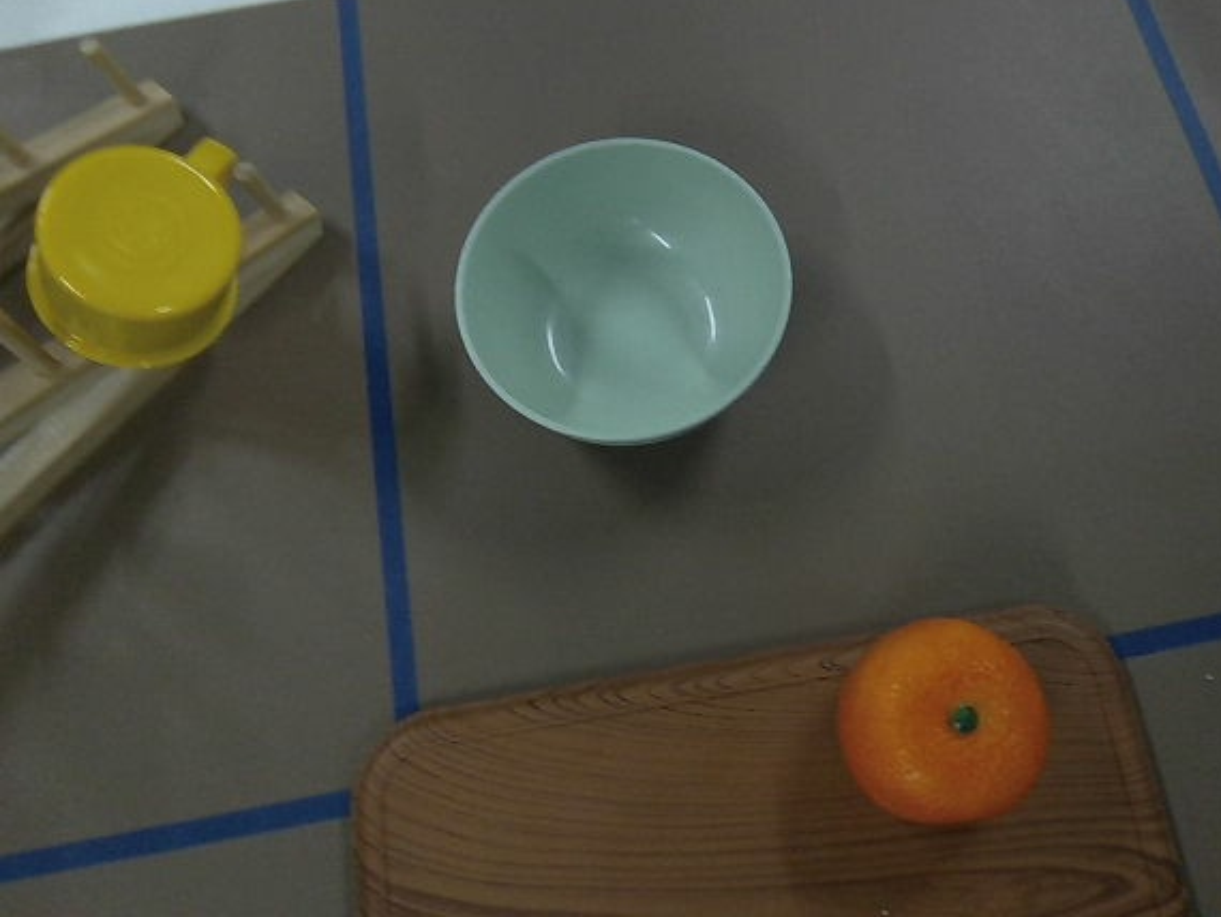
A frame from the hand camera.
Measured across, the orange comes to 7.3 centimeters.
